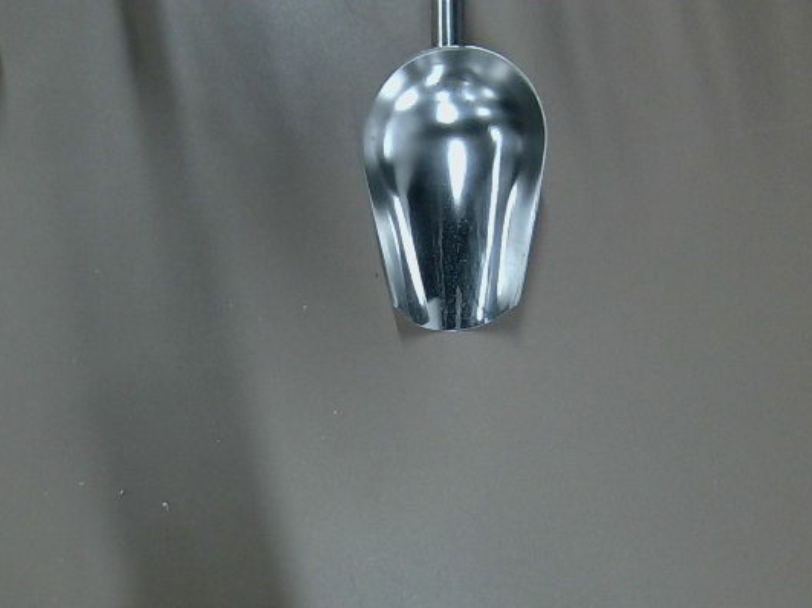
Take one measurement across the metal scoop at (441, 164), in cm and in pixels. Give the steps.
Real size ≈ 9.3 cm
Edges: (366, 164), (542, 164)
Size in pixels = 542 − 366 = 176 px
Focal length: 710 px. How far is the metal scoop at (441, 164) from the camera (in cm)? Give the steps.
Distance = focal length × real size / size in pixels = 710 × 9.3 / 176 = 37.5 cm
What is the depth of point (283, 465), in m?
0.413
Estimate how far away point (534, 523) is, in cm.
40.5
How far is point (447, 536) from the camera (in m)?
0.407
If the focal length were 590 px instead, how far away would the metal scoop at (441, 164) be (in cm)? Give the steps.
Distance = focal length × real size / size in pixels = 590 × 9.3 / 176 = 31.2 cm
